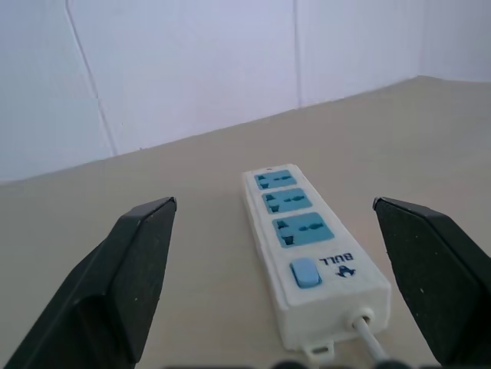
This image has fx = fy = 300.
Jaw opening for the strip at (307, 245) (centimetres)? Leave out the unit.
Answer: 5.6
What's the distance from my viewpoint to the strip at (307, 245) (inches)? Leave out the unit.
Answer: 7.1
